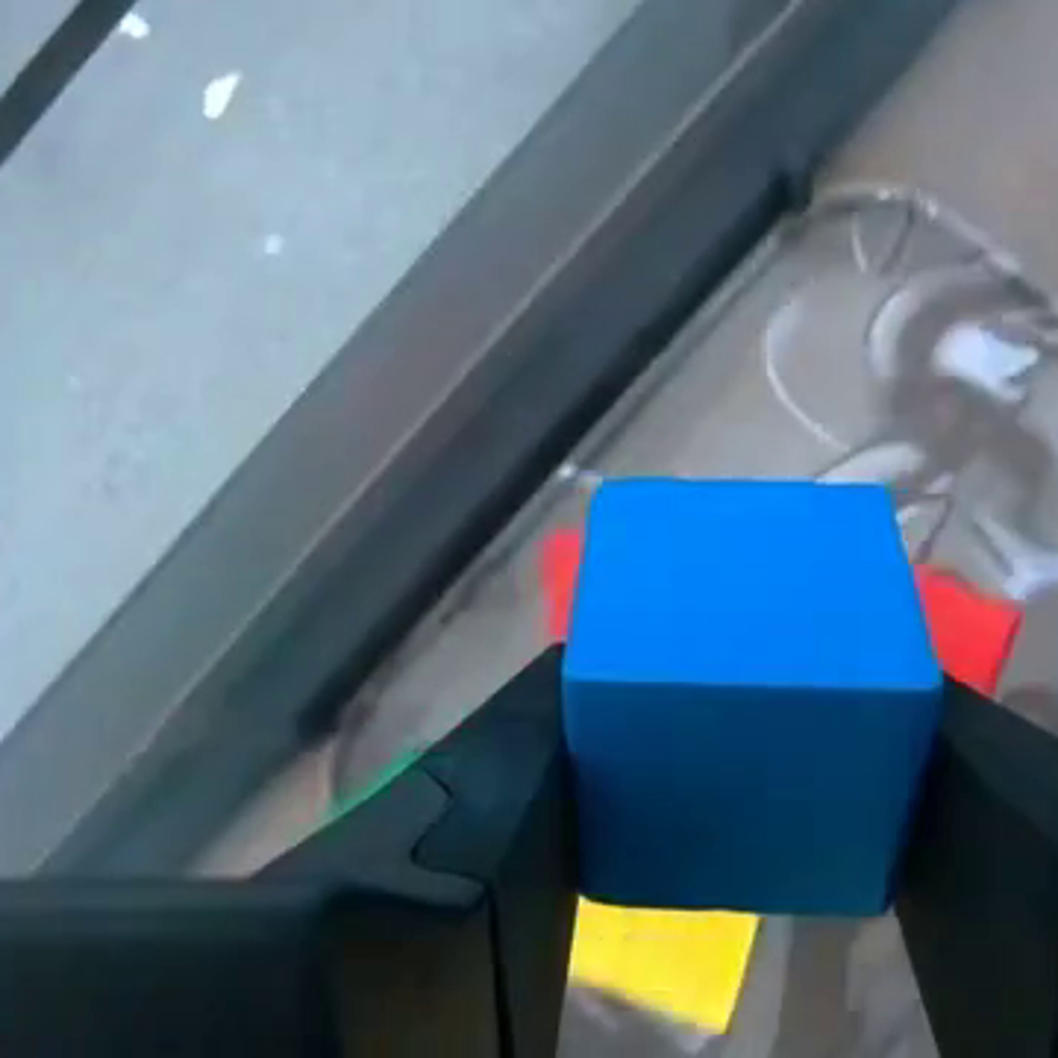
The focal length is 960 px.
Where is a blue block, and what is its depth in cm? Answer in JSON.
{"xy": [747, 665], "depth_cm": 7.7}
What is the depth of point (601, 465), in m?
0.196
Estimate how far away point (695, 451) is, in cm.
19.3
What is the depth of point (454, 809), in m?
0.068
